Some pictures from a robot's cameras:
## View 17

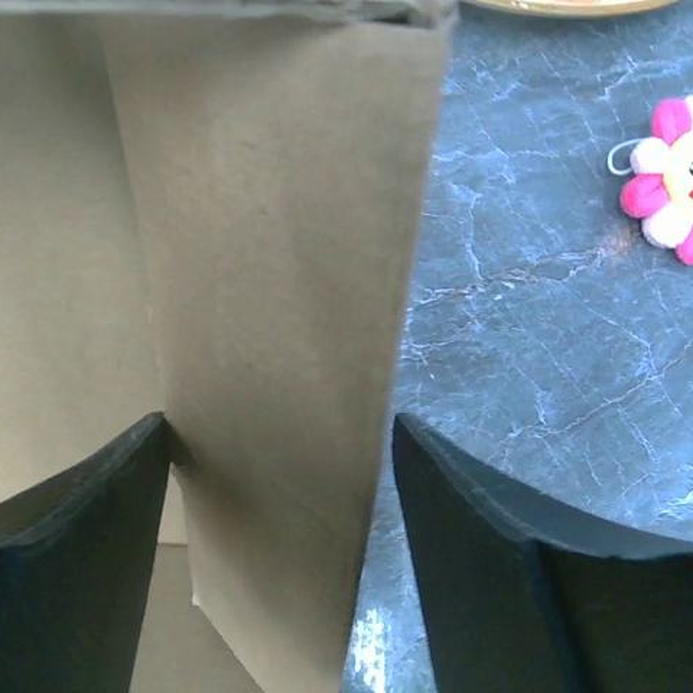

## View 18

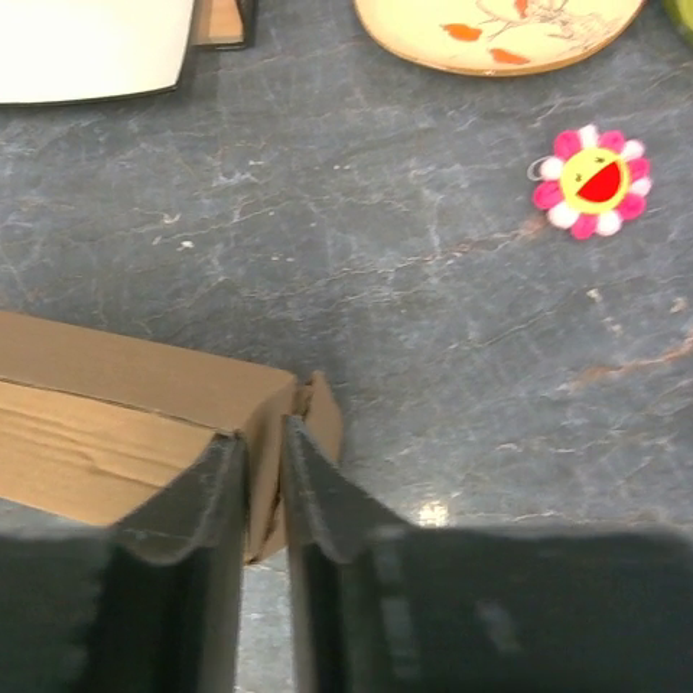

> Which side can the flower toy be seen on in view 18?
right
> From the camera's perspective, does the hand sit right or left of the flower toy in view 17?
left
